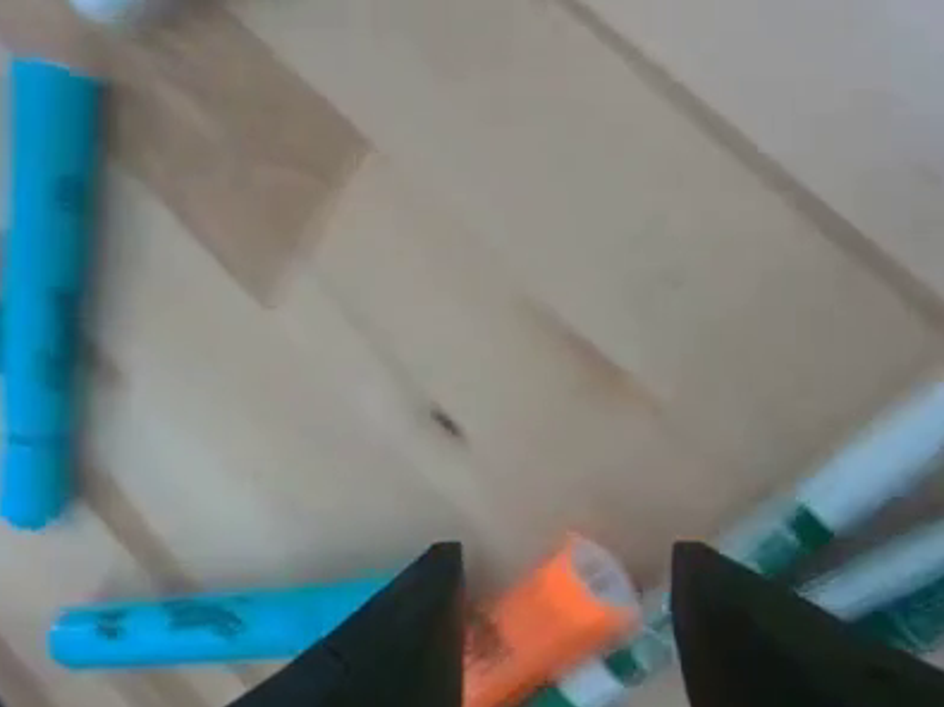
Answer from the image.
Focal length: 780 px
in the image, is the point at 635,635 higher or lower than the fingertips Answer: Lower
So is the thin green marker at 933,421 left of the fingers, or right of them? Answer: Right
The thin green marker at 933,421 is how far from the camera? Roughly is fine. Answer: 12 centimetres
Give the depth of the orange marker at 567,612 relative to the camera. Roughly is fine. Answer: 14 centimetres
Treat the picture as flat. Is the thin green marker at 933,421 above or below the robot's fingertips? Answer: Above
